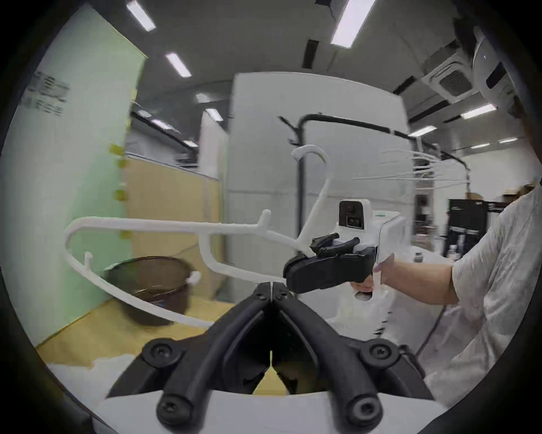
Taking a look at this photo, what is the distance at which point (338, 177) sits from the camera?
0.802 m

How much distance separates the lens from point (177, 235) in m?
1.084

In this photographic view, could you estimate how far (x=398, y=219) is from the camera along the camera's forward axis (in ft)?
0.692

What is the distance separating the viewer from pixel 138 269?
0.540 meters

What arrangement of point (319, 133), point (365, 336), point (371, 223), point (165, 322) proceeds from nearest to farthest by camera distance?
point (371, 223) → point (165, 322) → point (319, 133) → point (365, 336)

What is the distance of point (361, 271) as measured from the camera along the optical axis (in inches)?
6.15

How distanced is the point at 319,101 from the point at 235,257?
105.0 centimetres

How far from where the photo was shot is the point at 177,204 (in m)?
1.094

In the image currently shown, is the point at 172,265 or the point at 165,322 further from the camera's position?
the point at 172,265

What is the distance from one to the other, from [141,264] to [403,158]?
5.167ft

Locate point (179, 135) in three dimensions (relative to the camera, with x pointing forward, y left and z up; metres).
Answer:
(4.753, 3.367, 2.999)

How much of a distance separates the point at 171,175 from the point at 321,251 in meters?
1.195

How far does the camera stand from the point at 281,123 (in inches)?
31.34

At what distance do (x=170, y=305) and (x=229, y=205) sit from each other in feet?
1.908

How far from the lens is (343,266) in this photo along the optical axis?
0.160 metres

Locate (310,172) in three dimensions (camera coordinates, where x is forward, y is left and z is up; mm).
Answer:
(811, -205, 238)

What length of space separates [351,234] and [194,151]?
7041 mm

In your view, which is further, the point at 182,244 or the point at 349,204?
the point at 182,244

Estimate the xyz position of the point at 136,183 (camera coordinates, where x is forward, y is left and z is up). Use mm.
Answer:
(675, 748, 189)

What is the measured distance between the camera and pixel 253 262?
2.868 feet

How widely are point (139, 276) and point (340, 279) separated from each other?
797mm

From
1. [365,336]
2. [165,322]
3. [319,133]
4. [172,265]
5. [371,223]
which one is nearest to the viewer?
[371,223]

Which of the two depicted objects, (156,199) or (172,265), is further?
(156,199)
